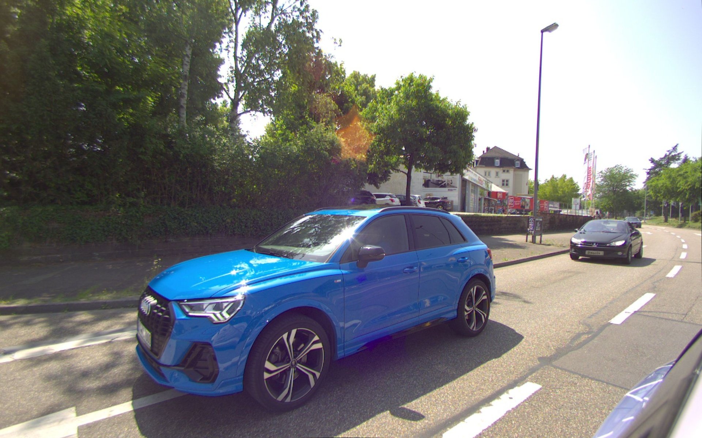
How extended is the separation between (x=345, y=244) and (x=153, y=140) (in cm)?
832

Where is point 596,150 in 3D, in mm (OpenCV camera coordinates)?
(26556, -6537, 38487)

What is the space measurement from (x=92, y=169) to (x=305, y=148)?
20.1ft

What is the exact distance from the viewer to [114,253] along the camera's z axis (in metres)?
9.54

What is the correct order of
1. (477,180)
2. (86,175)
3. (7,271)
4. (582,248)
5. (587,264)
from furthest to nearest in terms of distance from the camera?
(477,180) > (582,248) > (587,264) > (86,175) > (7,271)

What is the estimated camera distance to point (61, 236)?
8.78 m

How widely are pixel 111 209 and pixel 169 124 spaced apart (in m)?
2.98

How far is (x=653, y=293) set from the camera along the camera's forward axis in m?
6.95

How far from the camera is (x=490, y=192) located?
61.0m

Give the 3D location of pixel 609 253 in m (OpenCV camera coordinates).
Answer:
(8.26, 1.16, 11.38)

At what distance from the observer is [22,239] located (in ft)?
27.5

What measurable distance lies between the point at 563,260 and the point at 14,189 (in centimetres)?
1579

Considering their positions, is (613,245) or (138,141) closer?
(138,141)

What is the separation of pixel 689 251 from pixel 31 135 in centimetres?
2236

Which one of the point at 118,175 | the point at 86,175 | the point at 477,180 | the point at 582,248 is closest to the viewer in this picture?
the point at 86,175

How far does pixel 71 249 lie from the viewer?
29.5 ft

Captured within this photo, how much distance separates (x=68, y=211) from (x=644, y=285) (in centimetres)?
1334

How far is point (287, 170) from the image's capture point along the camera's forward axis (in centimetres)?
1262

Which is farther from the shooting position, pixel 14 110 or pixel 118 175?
pixel 118 175

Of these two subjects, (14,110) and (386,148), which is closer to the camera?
(14,110)

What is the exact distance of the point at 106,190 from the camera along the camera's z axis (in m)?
9.97

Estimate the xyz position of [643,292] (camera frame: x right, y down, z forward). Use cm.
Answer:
(577, 145, 705)

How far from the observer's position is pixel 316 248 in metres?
4.92
